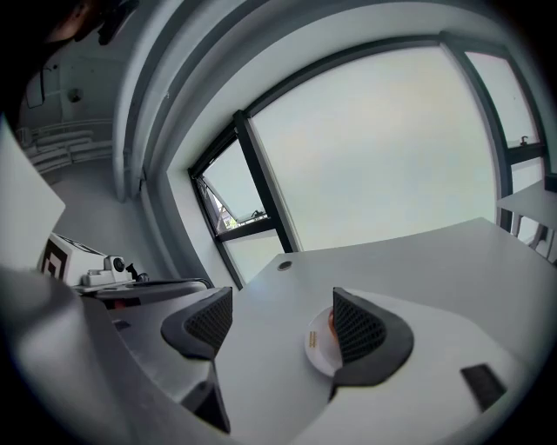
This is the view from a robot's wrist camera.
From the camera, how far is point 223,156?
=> ~109.7 cm
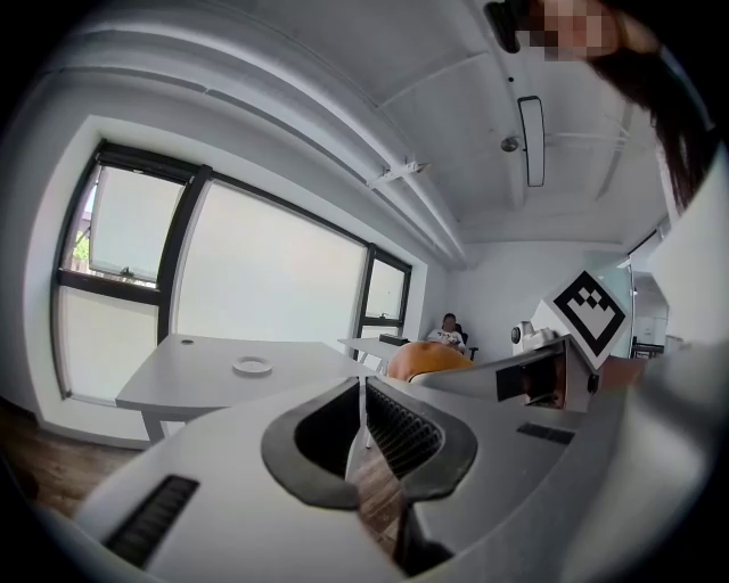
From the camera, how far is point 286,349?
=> ~84.9 cm
